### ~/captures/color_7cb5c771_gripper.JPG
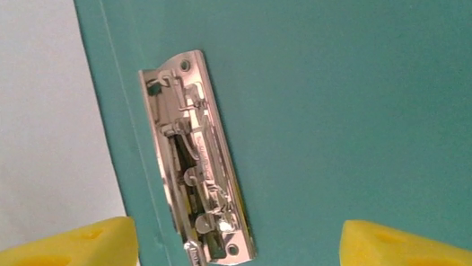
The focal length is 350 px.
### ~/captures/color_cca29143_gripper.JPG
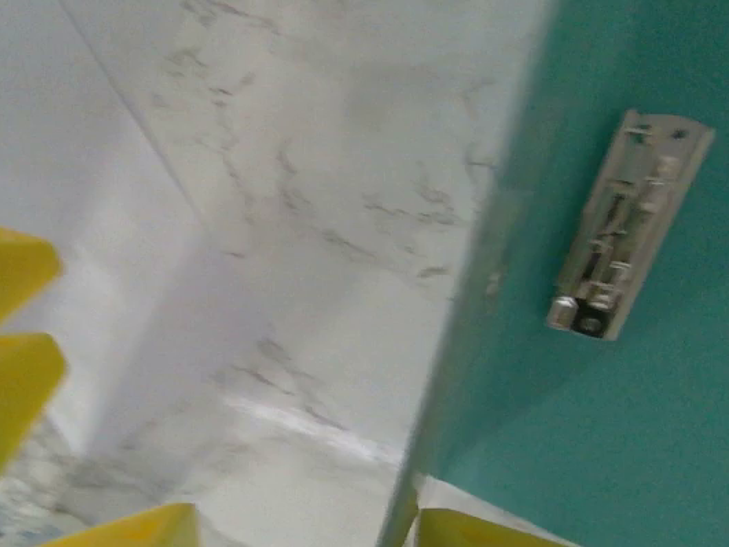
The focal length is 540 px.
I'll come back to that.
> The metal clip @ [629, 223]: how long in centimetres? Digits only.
10.0
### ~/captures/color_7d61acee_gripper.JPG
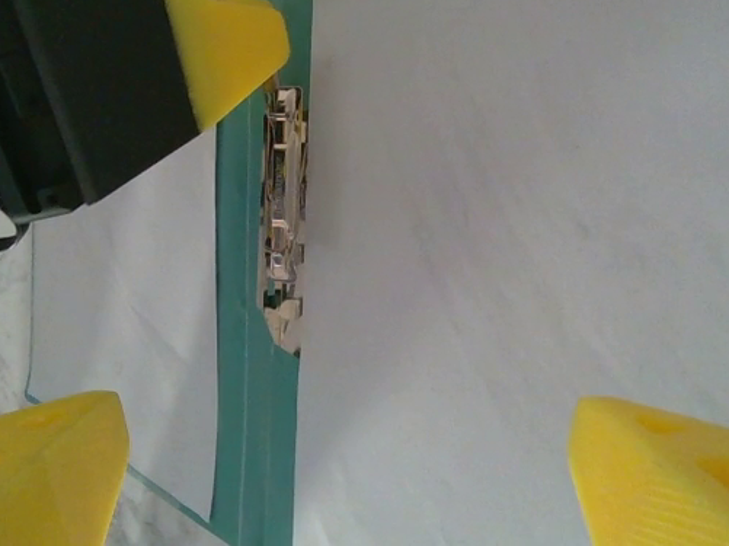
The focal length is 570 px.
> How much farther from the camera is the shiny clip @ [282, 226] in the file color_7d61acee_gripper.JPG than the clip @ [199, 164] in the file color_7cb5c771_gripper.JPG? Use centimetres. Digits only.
5.2
